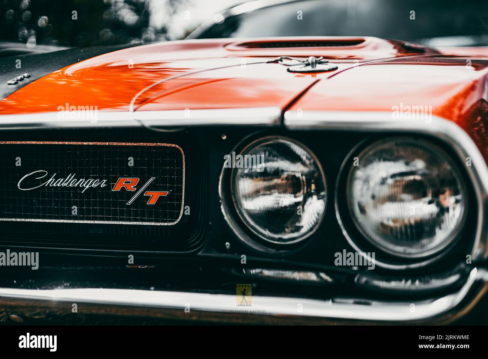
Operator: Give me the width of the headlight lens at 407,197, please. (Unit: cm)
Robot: about 14.5 cm
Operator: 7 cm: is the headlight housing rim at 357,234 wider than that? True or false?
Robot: true
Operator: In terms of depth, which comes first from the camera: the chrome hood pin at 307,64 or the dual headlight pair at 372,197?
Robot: the dual headlight pair
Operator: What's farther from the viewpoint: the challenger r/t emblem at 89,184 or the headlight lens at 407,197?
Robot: the challenger r/t emblem
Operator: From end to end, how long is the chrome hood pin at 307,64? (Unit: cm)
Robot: about 8.8 cm
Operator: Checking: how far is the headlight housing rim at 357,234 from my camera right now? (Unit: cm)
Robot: about 100.1 cm
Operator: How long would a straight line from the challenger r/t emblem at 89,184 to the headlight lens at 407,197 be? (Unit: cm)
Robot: about 45.2 cm
